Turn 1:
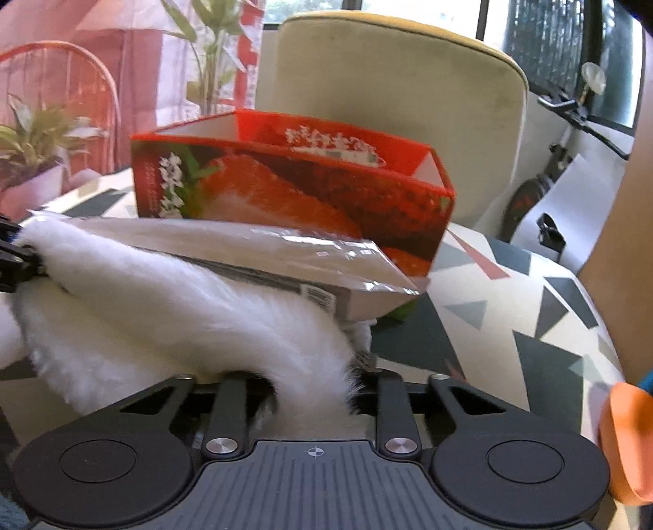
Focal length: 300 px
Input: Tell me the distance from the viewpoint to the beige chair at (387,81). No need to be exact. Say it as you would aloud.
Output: Thirty-six centimetres
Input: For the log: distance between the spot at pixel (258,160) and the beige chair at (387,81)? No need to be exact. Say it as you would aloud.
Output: Twenty-nine centimetres
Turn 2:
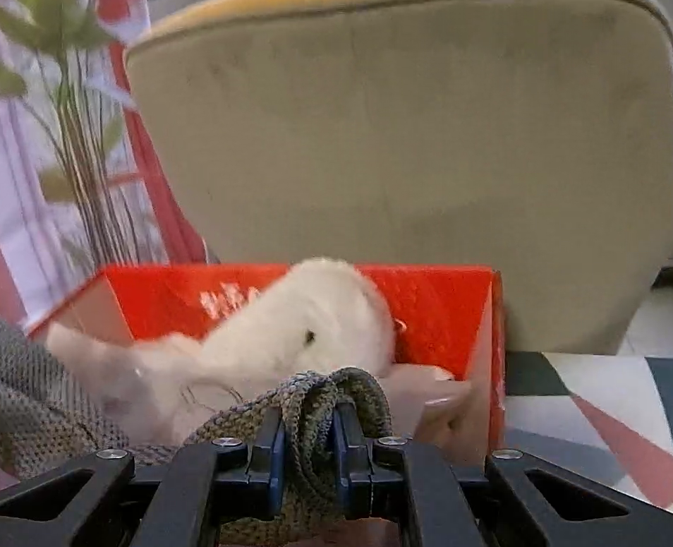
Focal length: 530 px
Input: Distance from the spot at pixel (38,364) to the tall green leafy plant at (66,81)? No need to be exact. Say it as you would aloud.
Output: Fifty-eight centimetres
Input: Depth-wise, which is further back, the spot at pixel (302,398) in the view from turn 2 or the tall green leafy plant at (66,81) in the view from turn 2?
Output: The tall green leafy plant at (66,81) in the view from turn 2
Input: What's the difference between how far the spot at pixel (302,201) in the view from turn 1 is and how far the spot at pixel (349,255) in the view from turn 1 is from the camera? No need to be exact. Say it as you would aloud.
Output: Eleven centimetres
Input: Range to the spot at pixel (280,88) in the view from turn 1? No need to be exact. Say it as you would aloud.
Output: Forty-five centimetres
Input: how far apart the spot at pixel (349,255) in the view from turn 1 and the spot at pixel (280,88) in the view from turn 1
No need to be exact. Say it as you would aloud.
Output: Forty-eight centimetres
